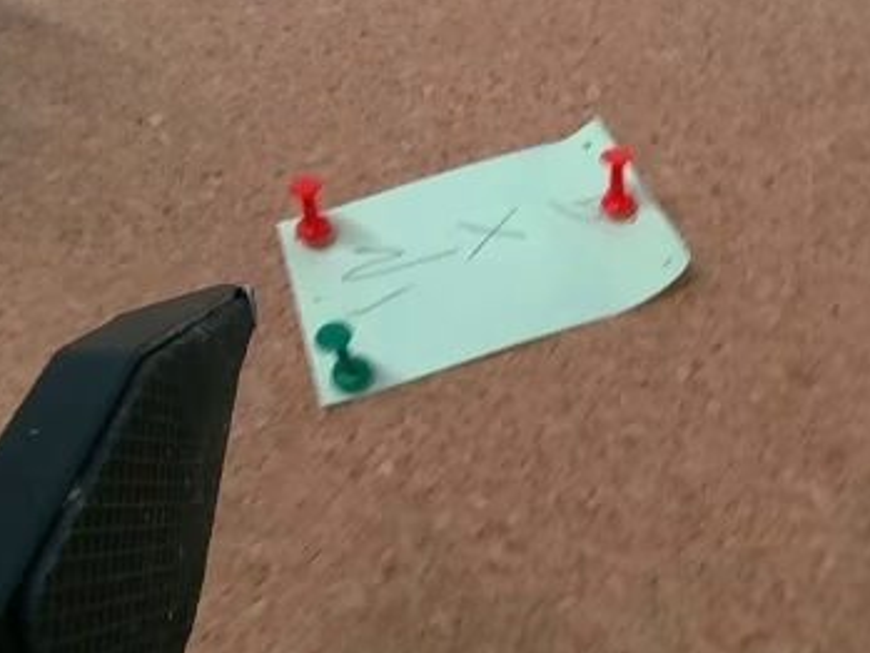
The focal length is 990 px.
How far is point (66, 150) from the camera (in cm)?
23.9
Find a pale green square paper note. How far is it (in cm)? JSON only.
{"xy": [482, 255], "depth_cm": 20.3}
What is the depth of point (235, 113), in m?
0.244
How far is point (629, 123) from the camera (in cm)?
22.8
